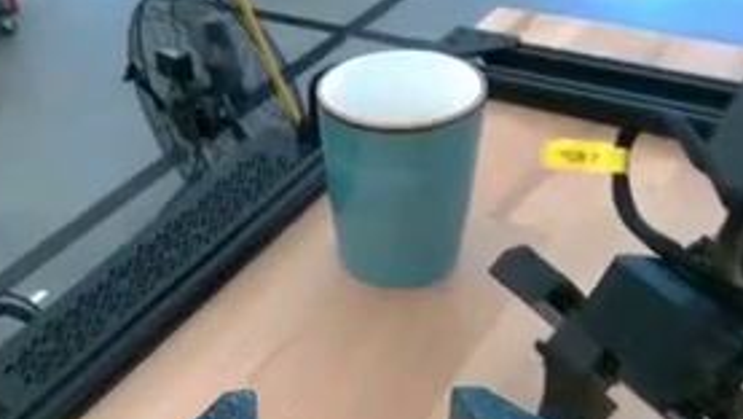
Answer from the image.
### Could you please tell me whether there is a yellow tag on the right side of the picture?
Yes, there is a yellow tag on the right side.

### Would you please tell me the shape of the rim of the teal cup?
The rim of the teal cup is round.

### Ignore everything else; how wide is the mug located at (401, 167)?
8.2 cm

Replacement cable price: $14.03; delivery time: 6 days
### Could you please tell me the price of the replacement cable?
It is $14.03.

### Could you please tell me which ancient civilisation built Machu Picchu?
Machu Picchu was built by the Inca civilisation.

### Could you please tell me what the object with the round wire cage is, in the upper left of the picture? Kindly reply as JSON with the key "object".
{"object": "fan"}

